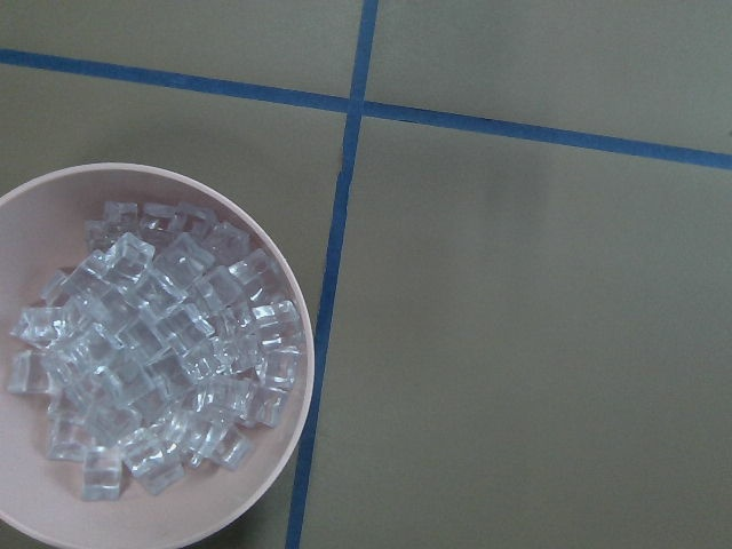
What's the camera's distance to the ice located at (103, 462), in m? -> 0.312 meters
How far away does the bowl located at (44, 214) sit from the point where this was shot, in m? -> 0.291 meters
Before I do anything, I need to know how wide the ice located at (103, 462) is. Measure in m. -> 0.022 meters
